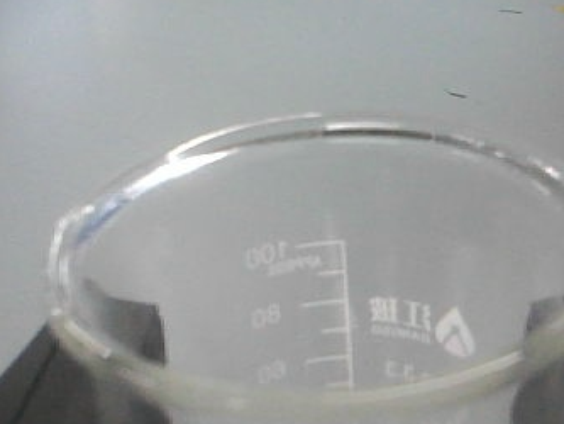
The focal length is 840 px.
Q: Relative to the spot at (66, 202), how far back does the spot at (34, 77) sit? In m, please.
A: Something like 0.51 m.
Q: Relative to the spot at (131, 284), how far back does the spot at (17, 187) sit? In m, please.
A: Something like 1.86 m.
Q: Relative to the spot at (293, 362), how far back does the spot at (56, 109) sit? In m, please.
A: Something like 2.13 m.
